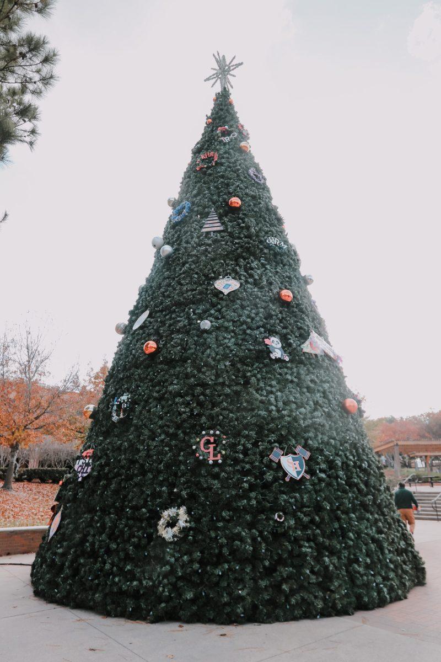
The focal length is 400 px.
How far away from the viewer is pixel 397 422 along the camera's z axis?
57.8 meters

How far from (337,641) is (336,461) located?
170 cm

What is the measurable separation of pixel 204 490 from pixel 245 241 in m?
3.47

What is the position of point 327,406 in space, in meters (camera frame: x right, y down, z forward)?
(1.34, 0.95, 5.02)

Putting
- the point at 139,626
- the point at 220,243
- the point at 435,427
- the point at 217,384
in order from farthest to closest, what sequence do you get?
the point at 435,427, the point at 220,243, the point at 217,384, the point at 139,626

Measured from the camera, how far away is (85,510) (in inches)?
191

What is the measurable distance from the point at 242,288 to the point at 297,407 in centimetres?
179

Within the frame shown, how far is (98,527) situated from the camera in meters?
4.54

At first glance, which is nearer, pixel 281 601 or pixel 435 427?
pixel 281 601

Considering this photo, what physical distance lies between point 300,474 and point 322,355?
1755 mm

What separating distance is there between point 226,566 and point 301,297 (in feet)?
12.0

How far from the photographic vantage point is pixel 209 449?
4.46 meters

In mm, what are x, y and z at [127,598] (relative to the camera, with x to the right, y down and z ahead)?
(-942, 2715, 4051)

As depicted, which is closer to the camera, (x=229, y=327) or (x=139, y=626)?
(x=139, y=626)

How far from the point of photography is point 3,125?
519 centimetres

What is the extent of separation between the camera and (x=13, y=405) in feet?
51.8

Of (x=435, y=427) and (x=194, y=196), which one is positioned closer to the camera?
(x=194, y=196)

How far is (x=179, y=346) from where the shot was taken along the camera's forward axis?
204 inches

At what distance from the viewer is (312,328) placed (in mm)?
5730

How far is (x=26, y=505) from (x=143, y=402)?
39.9 feet

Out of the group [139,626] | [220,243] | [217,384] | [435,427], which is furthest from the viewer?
[435,427]

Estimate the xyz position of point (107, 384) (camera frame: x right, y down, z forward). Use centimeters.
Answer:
(-165, 79, 586)

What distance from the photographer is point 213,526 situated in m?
4.11
